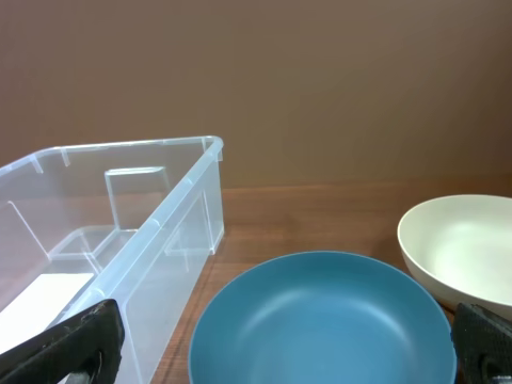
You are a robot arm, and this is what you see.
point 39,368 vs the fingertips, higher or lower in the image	lower
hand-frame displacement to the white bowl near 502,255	24 centimetres to the right, 17 centimetres down, 27 centimetres forward
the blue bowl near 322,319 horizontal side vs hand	right
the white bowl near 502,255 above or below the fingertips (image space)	above
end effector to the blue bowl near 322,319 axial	18 centimetres
